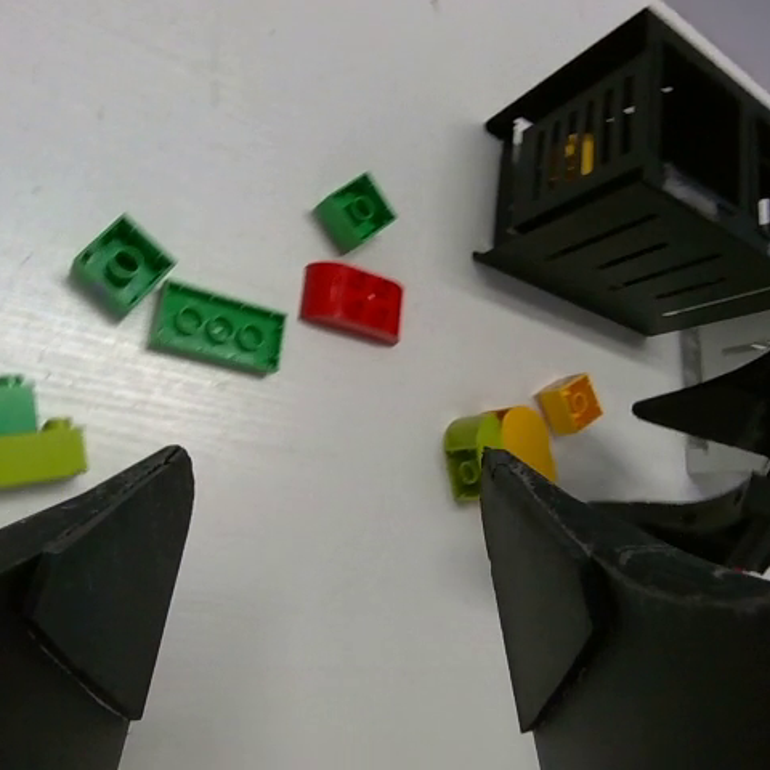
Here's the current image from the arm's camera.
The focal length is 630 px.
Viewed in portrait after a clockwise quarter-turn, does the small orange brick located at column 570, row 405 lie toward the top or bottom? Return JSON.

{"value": "bottom"}

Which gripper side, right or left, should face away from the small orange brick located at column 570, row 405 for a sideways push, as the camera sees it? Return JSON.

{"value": "left"}

